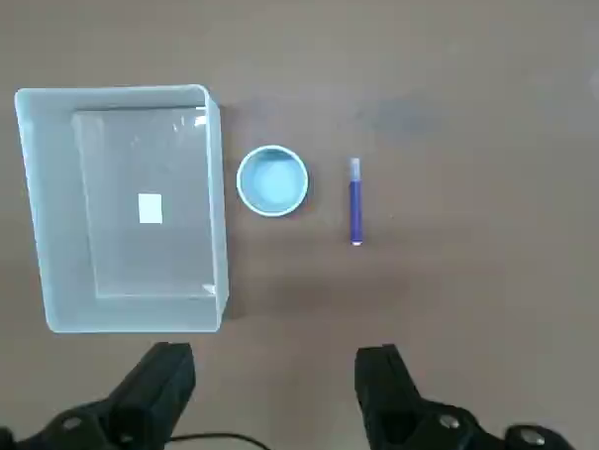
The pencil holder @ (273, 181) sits 582 millimeters from the camera.
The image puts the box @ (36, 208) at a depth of 496 millimeters.
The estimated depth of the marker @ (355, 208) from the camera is 575 millimeters.
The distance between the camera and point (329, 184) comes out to 581 millimeters.
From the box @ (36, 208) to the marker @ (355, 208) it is 434 millimeters.
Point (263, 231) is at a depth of 595 millimeters.
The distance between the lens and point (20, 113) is 477 millimeters.
